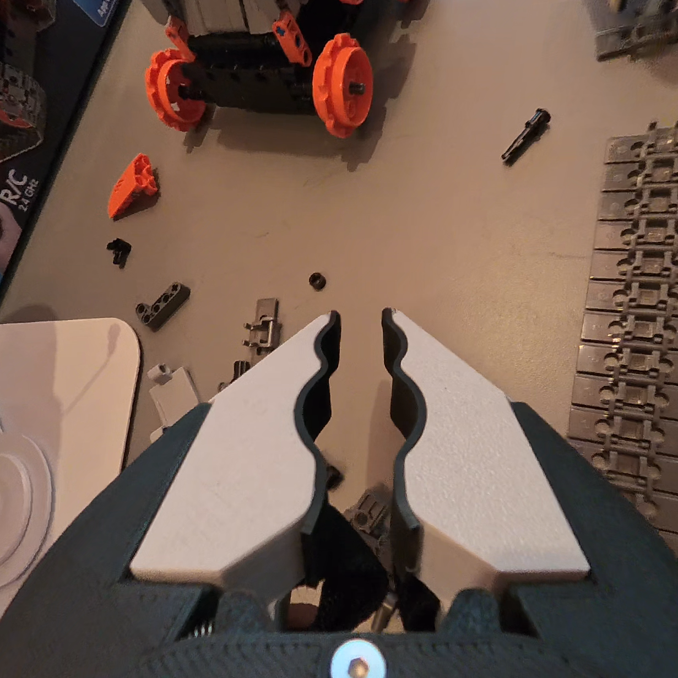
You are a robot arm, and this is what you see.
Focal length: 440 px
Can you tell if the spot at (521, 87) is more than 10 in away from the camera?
No
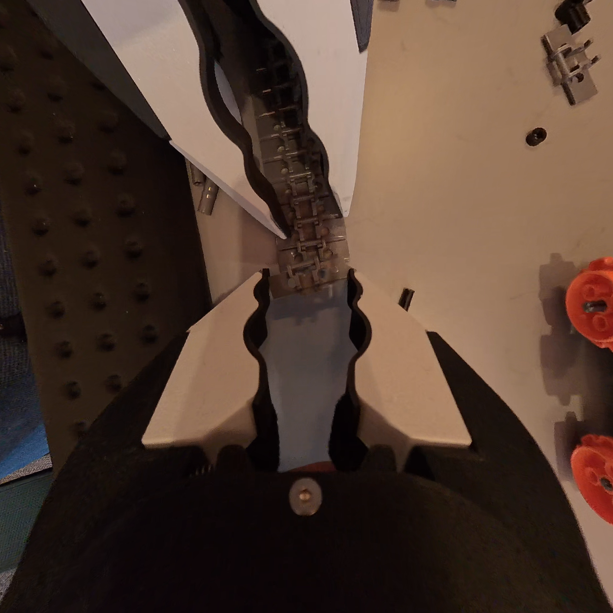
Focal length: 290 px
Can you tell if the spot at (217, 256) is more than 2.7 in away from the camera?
Yes
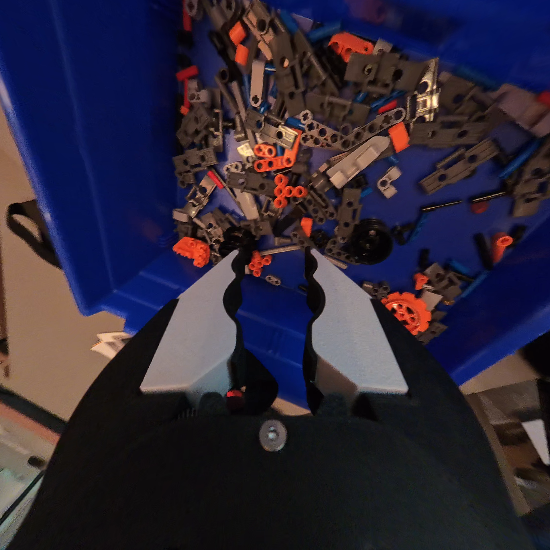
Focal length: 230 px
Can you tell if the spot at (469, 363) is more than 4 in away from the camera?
Yes
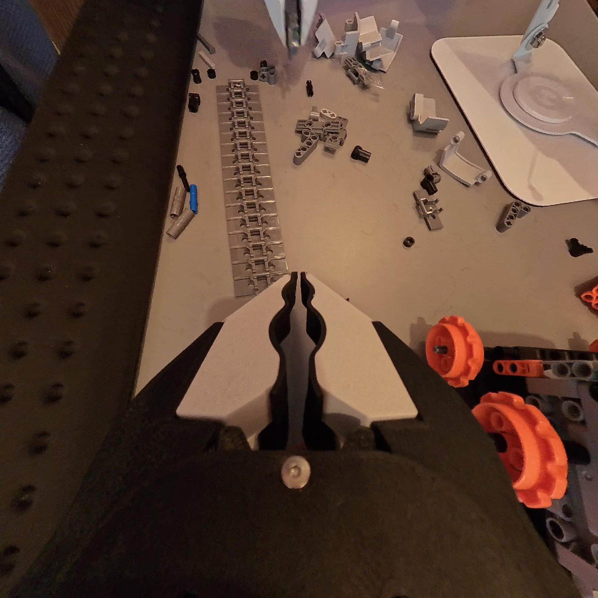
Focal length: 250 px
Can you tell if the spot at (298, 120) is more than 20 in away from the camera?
No
